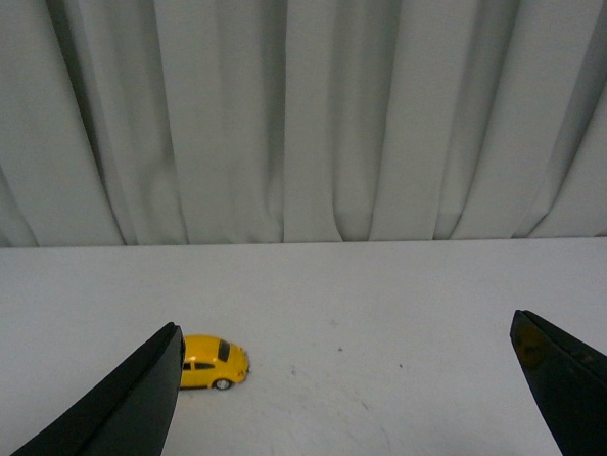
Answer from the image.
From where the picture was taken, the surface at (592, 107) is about 51.4 centimeters away.
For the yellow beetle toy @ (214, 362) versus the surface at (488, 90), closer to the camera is the yellow beetle toy @ (214, 362).
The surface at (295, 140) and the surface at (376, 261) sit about 21.8 centimeters from each other.
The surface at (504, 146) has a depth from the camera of 51.0 centimeters.
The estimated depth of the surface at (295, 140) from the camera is 47.2 centimeters.
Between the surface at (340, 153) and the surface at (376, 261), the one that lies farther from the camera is the surface at (376, 261).
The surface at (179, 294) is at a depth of 54.0 centimeters.
